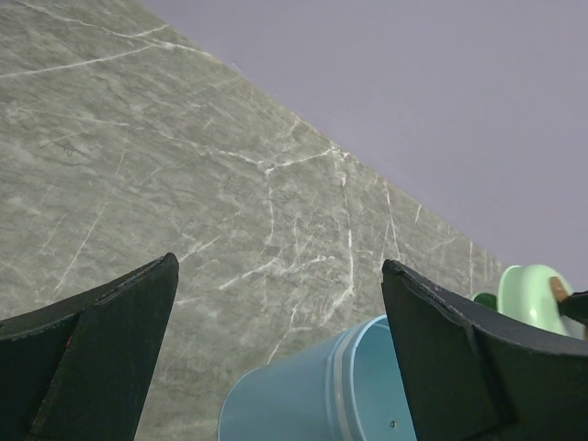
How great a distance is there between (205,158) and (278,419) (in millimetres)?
290

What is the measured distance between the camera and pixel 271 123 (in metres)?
0.524

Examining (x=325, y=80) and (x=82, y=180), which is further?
(x=325, y=80)

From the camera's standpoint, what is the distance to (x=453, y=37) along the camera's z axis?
46.9 centimetres

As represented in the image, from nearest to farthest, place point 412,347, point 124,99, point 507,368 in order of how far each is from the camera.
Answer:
point 507,368, point 412,347, point 124,99

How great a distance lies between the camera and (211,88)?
483 millimetres

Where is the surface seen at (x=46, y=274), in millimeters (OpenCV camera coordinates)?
(-183, 38, 264)

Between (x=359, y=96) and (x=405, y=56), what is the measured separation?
85 mm

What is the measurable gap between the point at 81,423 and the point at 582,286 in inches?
38.75

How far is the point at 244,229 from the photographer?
0.395 meters

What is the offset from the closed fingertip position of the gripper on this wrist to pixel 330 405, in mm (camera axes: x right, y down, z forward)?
(26, 78, 37)

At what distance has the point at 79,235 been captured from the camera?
0.954 feet

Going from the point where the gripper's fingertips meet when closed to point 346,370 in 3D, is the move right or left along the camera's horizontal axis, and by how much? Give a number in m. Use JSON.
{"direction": "right", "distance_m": 0.035}

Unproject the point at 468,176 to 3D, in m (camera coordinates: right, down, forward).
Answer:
(0.305, -0.080, 0.622)

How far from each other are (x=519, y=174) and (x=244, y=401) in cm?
57.9

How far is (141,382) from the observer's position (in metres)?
0.117

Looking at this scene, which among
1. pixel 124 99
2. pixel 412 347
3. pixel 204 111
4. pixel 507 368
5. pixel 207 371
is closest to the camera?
pixel 507 368

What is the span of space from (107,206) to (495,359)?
1.065 ft

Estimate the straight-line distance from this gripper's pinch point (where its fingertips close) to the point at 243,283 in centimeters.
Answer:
21.9

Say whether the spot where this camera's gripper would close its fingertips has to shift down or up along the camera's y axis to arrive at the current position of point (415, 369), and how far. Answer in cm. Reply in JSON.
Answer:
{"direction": "down", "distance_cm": 2.7}

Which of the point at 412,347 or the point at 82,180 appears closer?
the point at 412,347

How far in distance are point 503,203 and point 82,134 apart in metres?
0.665

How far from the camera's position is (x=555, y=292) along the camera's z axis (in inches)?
10.45

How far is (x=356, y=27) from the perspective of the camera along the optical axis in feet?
1.565

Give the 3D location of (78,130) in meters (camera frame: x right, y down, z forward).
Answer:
(-0.203, -0.087, 0.338)

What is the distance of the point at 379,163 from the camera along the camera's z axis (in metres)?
0.627

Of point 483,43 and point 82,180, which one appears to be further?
point 483,43
